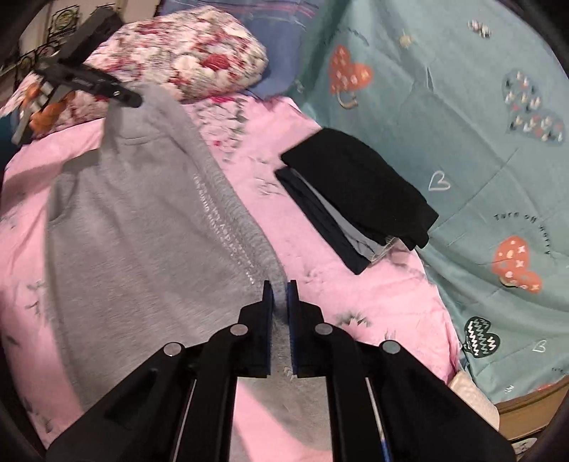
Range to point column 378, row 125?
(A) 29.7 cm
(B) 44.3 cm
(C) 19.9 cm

(B) 44.3 cm

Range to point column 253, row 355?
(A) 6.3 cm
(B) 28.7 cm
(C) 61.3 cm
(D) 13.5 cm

(A) 6.3 cm

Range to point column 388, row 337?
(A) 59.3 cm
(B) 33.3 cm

(B) 33.3 cm

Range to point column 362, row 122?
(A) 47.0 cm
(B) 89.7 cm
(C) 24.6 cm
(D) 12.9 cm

(A) 47.0 cm

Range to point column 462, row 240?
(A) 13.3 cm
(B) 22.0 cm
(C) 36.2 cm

(C) 36.2 cm

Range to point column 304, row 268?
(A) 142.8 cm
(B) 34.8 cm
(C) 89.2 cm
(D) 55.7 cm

(B) 34.8 cm

